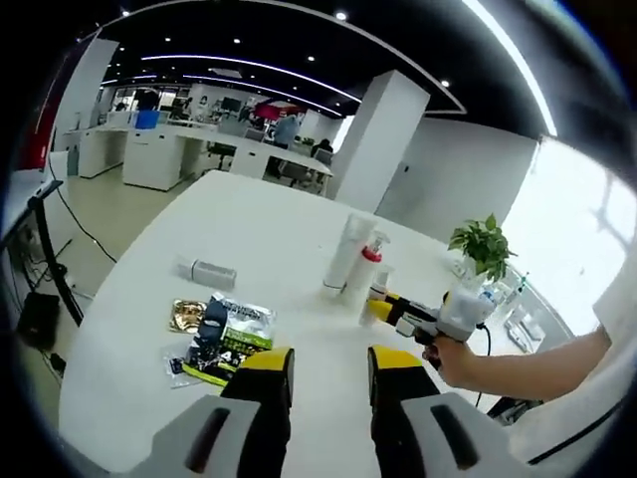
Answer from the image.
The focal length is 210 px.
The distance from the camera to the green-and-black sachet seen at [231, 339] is 264mm.
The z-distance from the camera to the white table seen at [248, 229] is 546mm.
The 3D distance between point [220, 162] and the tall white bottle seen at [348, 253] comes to 3321mm.
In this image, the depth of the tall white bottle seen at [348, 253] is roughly 388mm.
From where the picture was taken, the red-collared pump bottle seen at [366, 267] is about 399mm away.
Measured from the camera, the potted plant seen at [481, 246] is 839mm away.
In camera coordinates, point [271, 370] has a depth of 81mm.
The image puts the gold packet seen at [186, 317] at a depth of 255mm.
